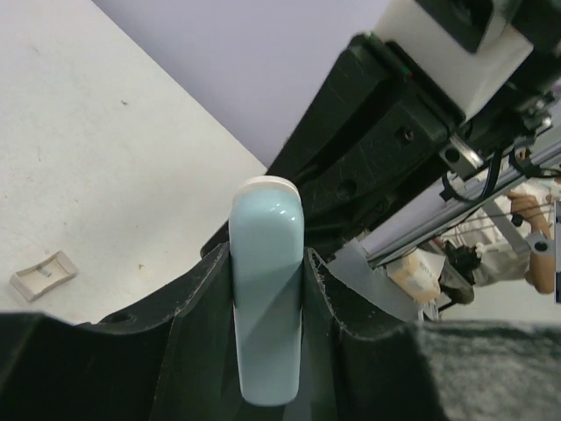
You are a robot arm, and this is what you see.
(1) What's the range from the camera to the point at (83, 58) (m)? Reply in plain English.
Solution: Looking through the camera, the point at (83, 58) is about 0.581 m away.
(2) What's the range from the camera to the point at (136, 91) (m)? Reply in plain English.
Solution: Looking through the camera, the point at (136, 91) is about 0.629 m away.
(3) What's the range from the camera to the point at (443, 209) (m)? Reply in plain English.
Solution: Looking through the camera, the point at (443, 209) is about 0.764 m away.
(4) What's the range from the camera to the point at (63, 89) (m)? Reply in plain English.
Solution: Looking through the camera, the point at (63, 89) is about 0.515 m away.
(5) What's the range from the camera to the point at (287, 22) (m)? Reply in plain English.
Solution: Looking through the camera, the point at (287, 22) is about 0.667 m away.
